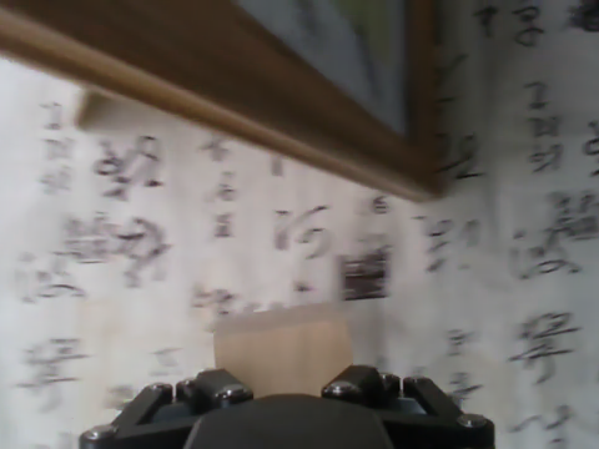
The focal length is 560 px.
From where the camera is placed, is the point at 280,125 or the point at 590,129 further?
the point at 590,129

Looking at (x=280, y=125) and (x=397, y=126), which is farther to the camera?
(x=397, y=126)

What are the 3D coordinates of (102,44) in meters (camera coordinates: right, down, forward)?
(-0.030, -0.027, 0.085)

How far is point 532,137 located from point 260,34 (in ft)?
0.887

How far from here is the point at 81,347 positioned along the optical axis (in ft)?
1.135

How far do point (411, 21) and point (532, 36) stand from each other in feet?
0.284

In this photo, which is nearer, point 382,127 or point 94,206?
point 382,127

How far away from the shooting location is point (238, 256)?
1.151 ft

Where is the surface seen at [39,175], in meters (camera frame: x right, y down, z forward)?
(-0.161, -0.030, 0.349)

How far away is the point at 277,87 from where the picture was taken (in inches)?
5.55

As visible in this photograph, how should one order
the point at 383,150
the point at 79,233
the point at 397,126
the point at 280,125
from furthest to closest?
the point at 79,233
the point at 397,126
the point at 383,150
the point at 280,125

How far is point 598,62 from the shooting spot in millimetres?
360

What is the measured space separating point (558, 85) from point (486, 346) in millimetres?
171

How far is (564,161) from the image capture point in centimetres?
35.7

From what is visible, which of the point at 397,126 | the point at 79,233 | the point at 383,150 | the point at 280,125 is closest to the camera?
the point at 280,125

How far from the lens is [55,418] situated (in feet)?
1.127

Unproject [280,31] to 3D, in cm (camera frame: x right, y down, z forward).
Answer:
(-0.5, -5.1, 15.0)

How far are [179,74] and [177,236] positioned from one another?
0.843 ft

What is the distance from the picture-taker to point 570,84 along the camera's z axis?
35.9 centimetres

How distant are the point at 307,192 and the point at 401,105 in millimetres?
82

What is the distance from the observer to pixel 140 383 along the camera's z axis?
1.135ft

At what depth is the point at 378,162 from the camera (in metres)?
0.223

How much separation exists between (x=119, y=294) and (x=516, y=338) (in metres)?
0.247
